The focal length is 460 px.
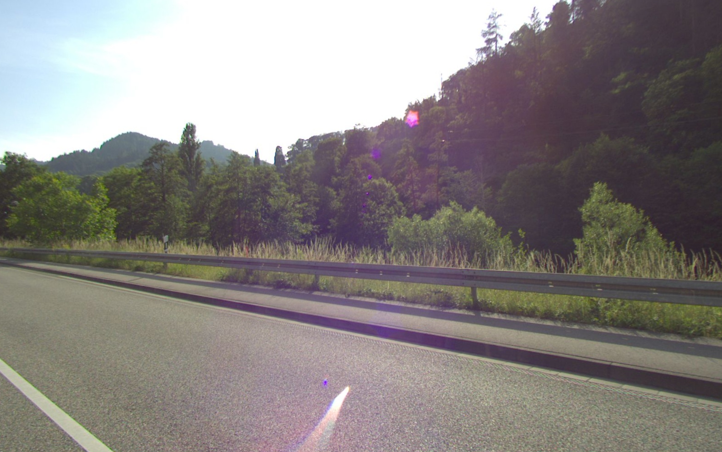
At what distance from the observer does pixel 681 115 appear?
225 feet

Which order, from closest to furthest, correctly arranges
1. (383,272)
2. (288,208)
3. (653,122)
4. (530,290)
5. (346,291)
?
(530,290) → (383,272) → (346,291) → (288,208) → (653,122)

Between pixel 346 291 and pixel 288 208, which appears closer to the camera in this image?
pixel 346 291

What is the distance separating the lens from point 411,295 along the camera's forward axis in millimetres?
8524

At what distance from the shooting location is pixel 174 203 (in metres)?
50.7

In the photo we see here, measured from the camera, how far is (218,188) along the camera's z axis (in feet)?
151

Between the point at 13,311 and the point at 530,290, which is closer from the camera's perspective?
the point at 530,290

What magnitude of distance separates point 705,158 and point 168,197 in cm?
6320

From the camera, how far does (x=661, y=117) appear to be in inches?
2857

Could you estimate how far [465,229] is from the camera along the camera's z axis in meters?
25.3

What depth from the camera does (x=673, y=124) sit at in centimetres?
6951

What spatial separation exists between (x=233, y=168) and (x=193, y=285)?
101 feet

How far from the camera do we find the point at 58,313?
29.8ft

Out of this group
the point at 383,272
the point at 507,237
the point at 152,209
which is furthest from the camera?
the point at 152,209

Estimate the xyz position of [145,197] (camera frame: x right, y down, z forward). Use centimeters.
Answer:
(-2500, -318, 5246)

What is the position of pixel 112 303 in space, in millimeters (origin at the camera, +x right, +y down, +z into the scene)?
(-5624, 1701, 10213)

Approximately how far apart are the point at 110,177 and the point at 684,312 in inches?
2496

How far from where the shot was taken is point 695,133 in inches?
2598

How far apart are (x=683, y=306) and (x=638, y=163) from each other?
199ft

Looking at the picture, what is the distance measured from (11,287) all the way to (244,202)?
90.2 feet

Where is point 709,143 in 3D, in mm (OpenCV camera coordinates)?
(41470, -9508, 55170)

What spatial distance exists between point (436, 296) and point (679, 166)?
61.7 meters

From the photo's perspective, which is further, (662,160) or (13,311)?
(662,160)
